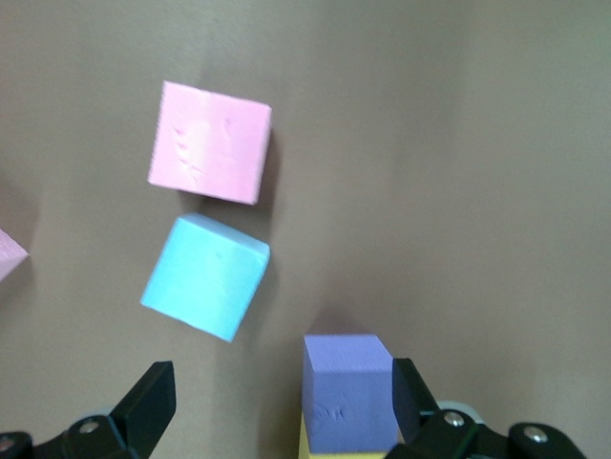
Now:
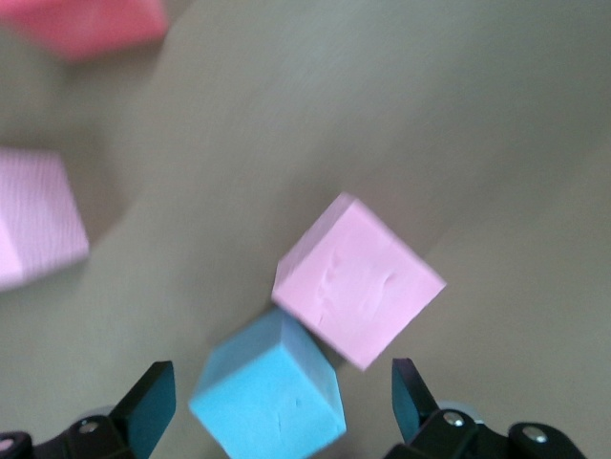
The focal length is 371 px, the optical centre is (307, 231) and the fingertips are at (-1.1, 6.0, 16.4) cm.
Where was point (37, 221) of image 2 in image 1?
out of view
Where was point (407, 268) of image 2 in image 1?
[233, 108]
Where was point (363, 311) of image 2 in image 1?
[223, 160]
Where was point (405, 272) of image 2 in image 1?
[234, 112]
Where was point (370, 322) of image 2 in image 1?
[234, 165]
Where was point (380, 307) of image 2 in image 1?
[234, 149]
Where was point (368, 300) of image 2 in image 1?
[221, 149]
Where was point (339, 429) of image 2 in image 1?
[262, 259]
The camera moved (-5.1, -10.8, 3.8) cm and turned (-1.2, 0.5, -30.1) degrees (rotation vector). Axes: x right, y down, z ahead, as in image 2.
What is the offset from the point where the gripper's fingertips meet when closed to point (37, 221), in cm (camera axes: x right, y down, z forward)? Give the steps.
Match in image 1: out of view, so can't triangulate
Depth ≈ 19.2 cm
Right of the camera ≈ -14.2 cm
Down from the camera ≈ -0.5 cm
Offset = (right, down, depth) − fingertips = (-14.2, -0.5, 19.2) − (-1.1, 6.0, 16.4) = (-13.1, -6.5, 2.8) cm
If I closed now, would that point be between the fingertips? no
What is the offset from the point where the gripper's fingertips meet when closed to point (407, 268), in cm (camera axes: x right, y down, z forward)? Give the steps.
Match in image 1: (233, 108)
Lens distortion: small
Corrected for the turn = (233, 108) rotated by (1.2, -0.5, 30.1) degrees = (304, 78)
Disparity in y = 78 − 268 = -190 px
Pixels from centre = 78 − 231 = -153 px
Depth = (focal length × move down − pixels from centre × move ahead) / disparity = (371 × (-10.8) − (-153) × 3.8) / (-190) = (-4006.8 − (-581.4)) / (-190) = -3425.4 / (-190) = 18.0 cm
Right of the camera = (x − centre x) × depth / focal length = (407 − 307) × 18.0 / 371 = 4.9 cm
Down from the camera = (y − centre y) × depth / focal length = (268 − 231) × 18.0 / 371 = 1.8 cm
Offset = (right, down, depth) − fingertips = (4.9, 1.8, 18.0) − (-1.1, 6.0, 16.4) = (6.0, -4.2, 1.6) cm
If I closed now, would that point be between the fingertips? no
